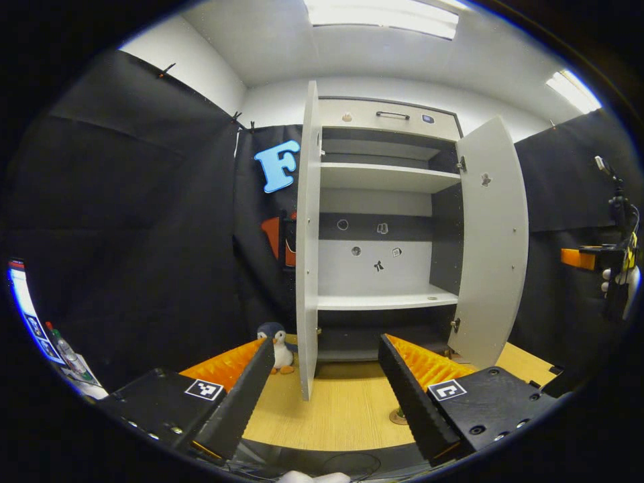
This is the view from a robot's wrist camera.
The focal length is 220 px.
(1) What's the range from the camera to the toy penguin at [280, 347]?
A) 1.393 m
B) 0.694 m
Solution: B
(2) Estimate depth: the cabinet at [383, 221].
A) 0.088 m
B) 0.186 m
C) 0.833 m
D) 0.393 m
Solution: C
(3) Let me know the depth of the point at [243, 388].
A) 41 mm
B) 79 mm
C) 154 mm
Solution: B
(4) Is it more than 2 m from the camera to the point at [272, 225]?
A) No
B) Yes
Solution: A
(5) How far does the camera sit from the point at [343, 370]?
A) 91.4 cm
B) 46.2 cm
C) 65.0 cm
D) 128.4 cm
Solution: C
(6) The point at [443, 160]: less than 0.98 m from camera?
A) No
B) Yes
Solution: B
